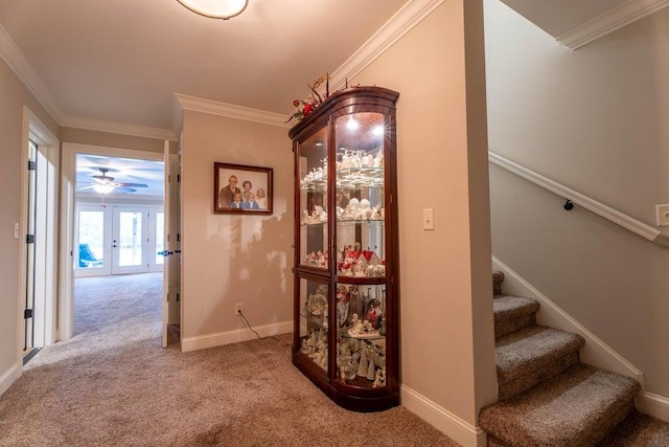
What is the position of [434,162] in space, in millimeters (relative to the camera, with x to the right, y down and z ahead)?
(551, -335, 1680)

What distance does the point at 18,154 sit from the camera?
2.34 meters

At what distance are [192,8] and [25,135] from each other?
1.99 m

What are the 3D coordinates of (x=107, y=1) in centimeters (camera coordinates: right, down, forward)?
(-129, -126, 173)

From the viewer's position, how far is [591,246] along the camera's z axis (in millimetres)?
2035

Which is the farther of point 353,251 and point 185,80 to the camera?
point 185,80

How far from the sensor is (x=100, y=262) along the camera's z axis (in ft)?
27.2

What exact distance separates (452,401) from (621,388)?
0.99 m

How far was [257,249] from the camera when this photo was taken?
322 centimetres

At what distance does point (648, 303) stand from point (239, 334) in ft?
10.3

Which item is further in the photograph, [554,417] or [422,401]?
[422,401]

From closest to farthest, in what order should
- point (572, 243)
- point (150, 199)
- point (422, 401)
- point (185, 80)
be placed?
point (422, 401)
point (572, 243)
point (185, 80)
point (150, 199)

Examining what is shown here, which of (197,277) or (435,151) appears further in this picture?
(197,277)

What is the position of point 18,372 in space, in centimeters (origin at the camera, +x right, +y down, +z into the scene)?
(-239, 112, 230)

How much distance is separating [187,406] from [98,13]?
8.04ft

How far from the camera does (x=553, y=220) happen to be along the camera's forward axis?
7.33 feet

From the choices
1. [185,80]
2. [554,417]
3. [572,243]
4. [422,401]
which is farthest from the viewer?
[185,80]

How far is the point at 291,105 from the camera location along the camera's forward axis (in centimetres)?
312

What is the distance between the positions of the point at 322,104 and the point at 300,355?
1.89m

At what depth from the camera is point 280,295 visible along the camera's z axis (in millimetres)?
3328

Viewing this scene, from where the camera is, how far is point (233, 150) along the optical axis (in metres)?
3.13

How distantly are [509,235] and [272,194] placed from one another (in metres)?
2.29

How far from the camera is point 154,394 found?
81.1 inches
